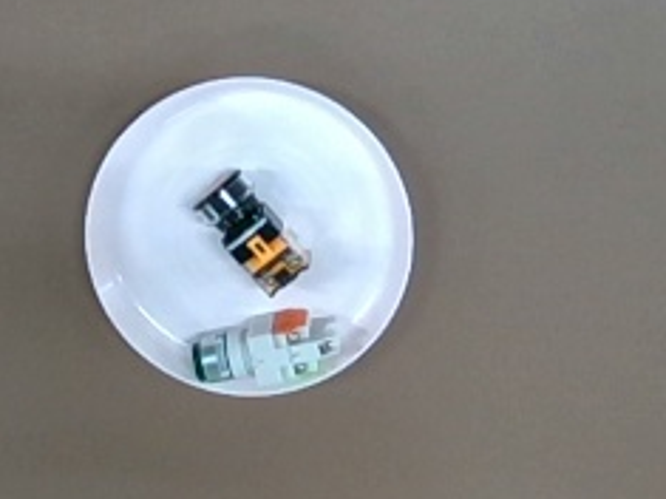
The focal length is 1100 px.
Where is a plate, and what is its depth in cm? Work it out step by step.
Position in the image: (313, 163)
Edge pixels: (86, 236), (412, 236)
Size in the image = 412 − 86 = 326 px
Physical size ≈ 18.4 cm
Depth = focal length × physical size / size in the image = 1100 × 18.4 / 326 = 62.1 cm
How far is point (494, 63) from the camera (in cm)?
61.1
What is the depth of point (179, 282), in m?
0.63
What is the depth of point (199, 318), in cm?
63.8
